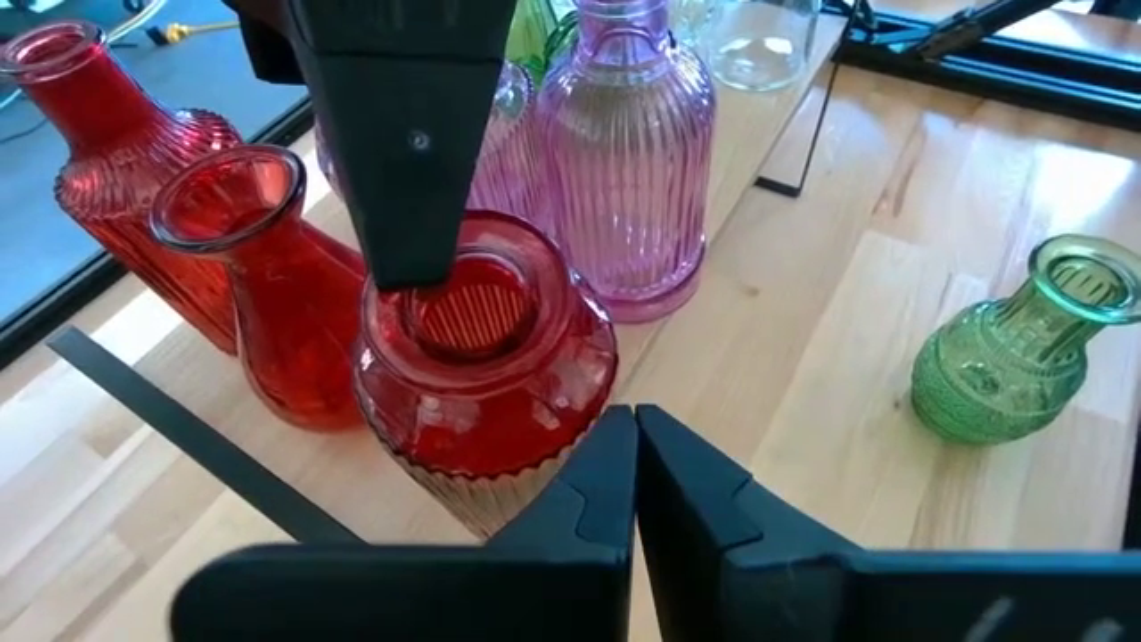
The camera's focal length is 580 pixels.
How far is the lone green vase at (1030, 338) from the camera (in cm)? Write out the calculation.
True span ≈ 5.9 cm
Edge pixels: (999, 300), (1075, 392)
Apparent span = √((1075 - 999)² + (392 - 300)²) = 119 px
Distance from the camera = focal length × true span / apparent span = 580 × 5.9 / 119 = 28.8 cm
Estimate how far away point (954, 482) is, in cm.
34.0
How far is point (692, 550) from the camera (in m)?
0.068
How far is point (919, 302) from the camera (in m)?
0.412
